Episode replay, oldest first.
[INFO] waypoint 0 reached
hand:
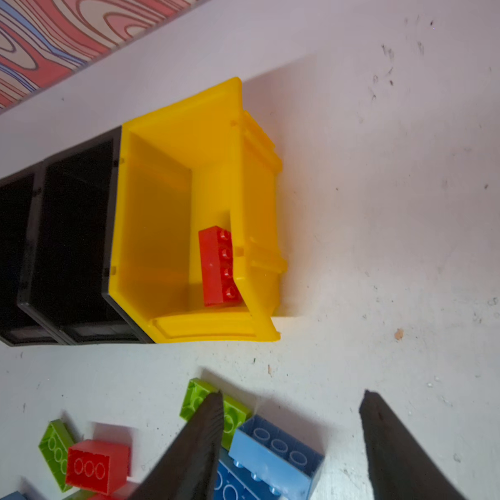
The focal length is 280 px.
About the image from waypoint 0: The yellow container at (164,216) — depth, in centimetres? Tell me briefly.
26.5 cm.
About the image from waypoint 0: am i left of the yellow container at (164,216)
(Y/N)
N
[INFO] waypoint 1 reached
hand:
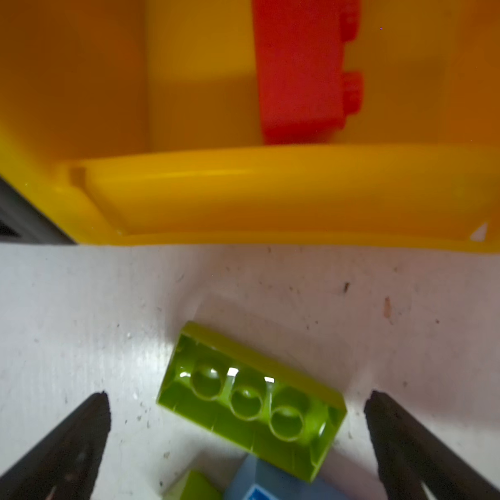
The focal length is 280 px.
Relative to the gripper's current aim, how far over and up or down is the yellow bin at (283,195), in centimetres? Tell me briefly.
1.2 cm right and 6.9 cm up.
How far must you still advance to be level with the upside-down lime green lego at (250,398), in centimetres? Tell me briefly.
About 1.0 cm.
